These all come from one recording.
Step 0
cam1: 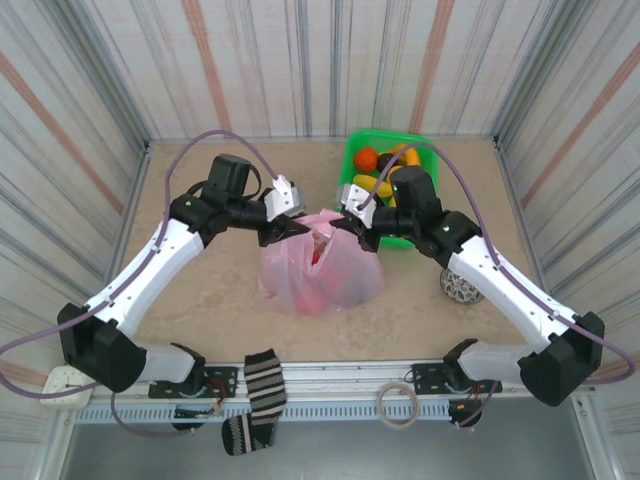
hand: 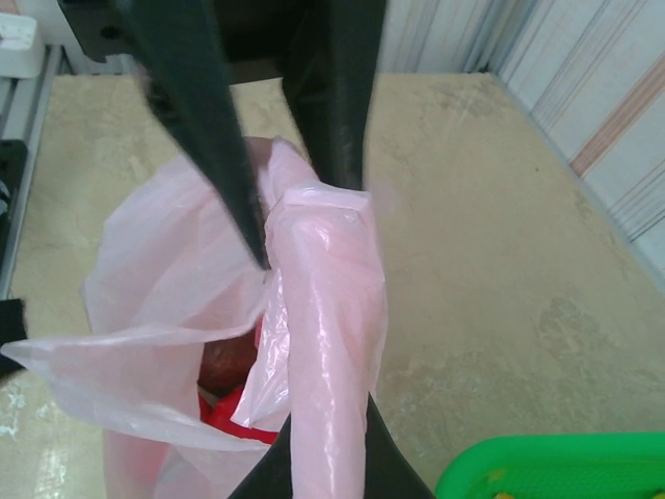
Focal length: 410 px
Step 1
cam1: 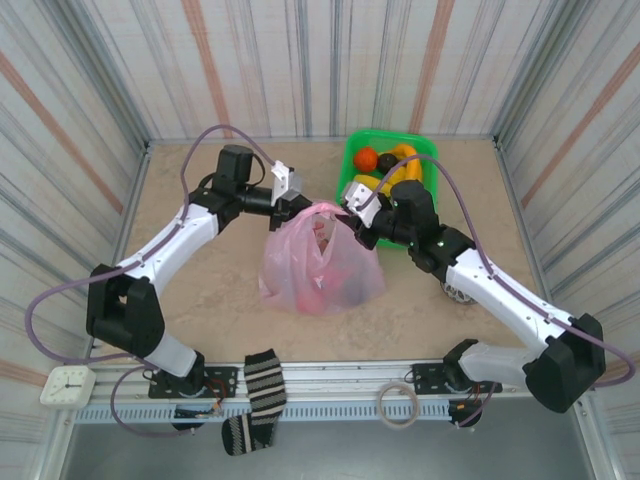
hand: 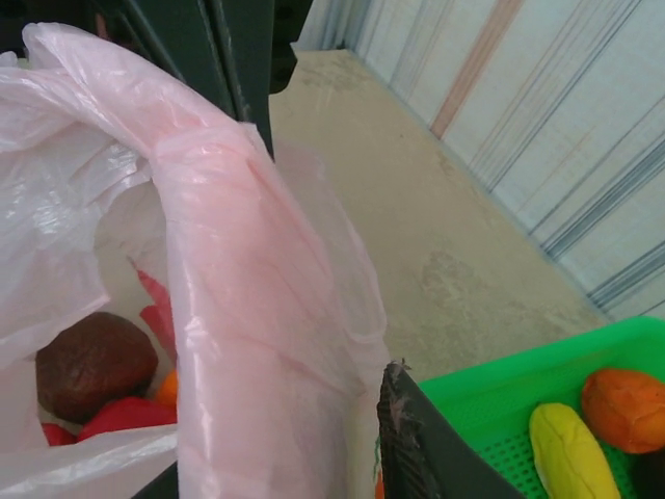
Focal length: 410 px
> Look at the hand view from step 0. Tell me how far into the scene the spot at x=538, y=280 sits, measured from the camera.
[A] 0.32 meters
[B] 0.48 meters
B
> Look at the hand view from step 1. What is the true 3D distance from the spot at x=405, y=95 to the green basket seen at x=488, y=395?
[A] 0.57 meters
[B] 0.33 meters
A
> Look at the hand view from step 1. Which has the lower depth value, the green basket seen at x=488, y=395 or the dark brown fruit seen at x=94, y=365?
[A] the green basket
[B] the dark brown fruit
B
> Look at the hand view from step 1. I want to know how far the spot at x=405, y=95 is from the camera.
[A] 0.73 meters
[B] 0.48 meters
A
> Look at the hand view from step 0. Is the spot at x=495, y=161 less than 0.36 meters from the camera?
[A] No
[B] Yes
A
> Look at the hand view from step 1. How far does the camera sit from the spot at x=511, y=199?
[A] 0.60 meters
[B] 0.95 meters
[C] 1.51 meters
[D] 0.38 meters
A
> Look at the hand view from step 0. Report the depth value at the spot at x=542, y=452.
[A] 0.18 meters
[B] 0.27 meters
B
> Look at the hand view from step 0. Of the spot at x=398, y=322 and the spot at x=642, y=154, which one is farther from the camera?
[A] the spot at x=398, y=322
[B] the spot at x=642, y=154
B
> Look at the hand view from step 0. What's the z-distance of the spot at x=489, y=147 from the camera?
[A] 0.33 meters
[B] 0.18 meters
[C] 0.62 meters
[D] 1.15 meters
C
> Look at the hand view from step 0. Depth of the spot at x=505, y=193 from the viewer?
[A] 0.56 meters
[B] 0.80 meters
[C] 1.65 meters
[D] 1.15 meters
A
